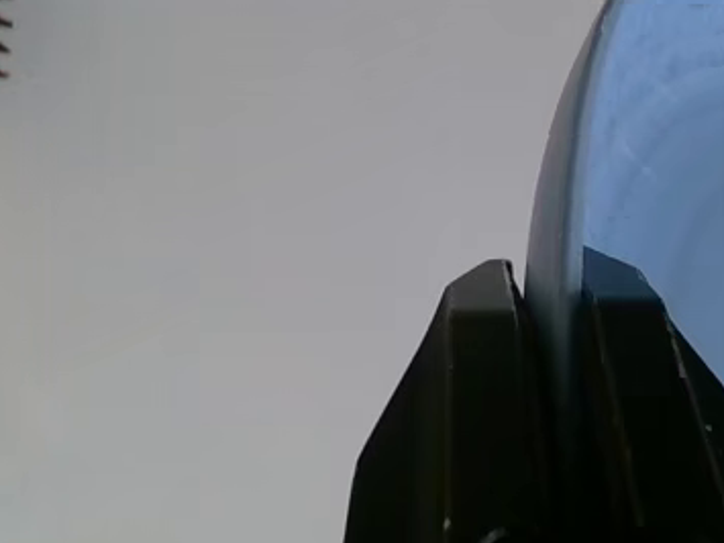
Prompt: What's the distance to pixel (663,170) from the camera position, in inches? Tell me briefly.
Response: About 5.0 in from the camera.

Prompt: please estimate depth for pixel (492,364)
Report lengths in inches. Answer in a sentence.
Response: Pixel (492,364) sits about 2.8 in away.

Prompt: Give me the depth of pixel (647,421). Report lengths in inches. Answer in a sentence.
Response: The depth is 2.5 in.

Prompt: how much farther is pixel (706,268) compared to pixel (631,417)
Report lengths in inches. Tell me briefly.
Response: by 2.5 in

Prompt: depth of pixel (461,290)
Report lengths in inches. Tell me briefly.
Response: Around 3.1 in.

Prompt: What's the distance from my viewpoint to pixel (657,378), in inches? Tell me briefly.
Response: Roughly 2.6 in.

